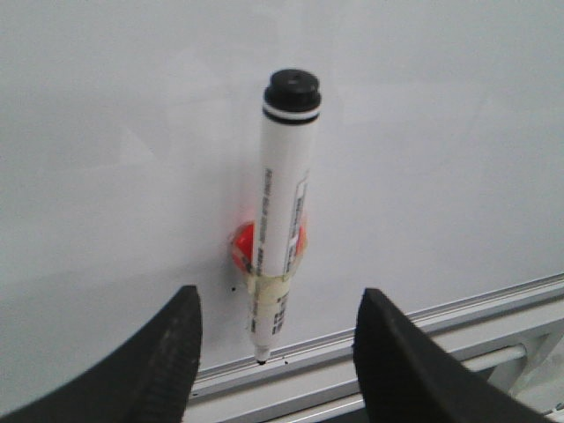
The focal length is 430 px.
- measured depth of the surface at (541, 257): 26 centimeters.
- the surface at (514, 285) observed depth: 27 centimeters.
- camera-to-surface at (235, 130) distance: 14 centimeters.
- front-most of the surface at (551, 255), the surface at (151, 21): The surface at (151, 21).
